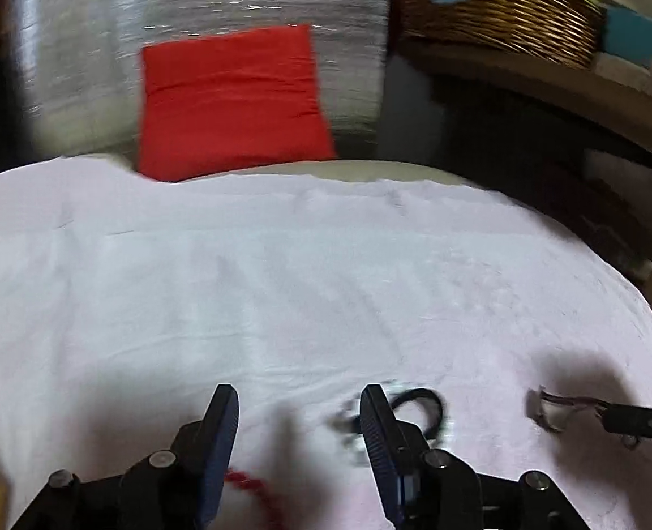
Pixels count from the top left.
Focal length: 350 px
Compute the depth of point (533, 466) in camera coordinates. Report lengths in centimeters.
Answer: 15.9
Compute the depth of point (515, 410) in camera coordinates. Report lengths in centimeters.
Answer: 19.4
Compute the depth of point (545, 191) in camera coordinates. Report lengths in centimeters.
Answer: 73.4
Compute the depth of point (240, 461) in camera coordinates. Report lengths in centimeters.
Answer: 15.7
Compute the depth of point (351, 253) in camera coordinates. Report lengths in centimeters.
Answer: 33.1
